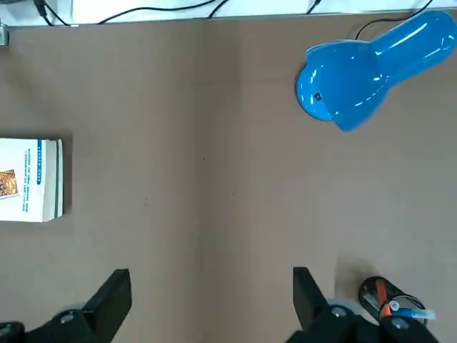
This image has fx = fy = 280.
Operator: Compute the left/right, up/down and forward/back components of the move to the blue lamp, in the hand frame.
Robot: right: 12.9 cm / up: 13.6 cm / forward: 14.6 cm
